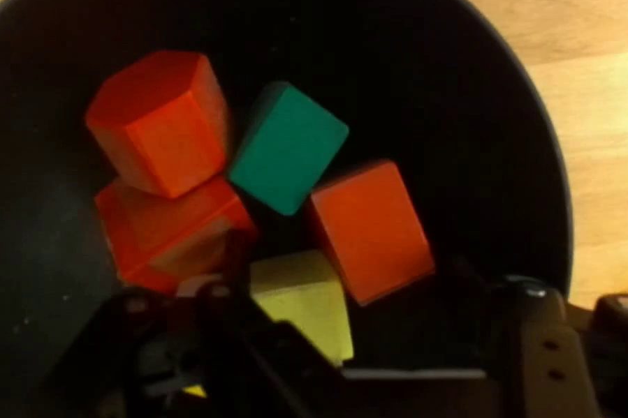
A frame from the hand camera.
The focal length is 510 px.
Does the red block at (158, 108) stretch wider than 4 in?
no
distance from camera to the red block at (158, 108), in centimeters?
13.7 cm
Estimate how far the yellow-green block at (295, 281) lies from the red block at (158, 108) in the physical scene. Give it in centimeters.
6.5 cm
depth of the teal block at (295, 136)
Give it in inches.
5.9 in
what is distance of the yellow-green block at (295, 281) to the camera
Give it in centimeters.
15.6 cm
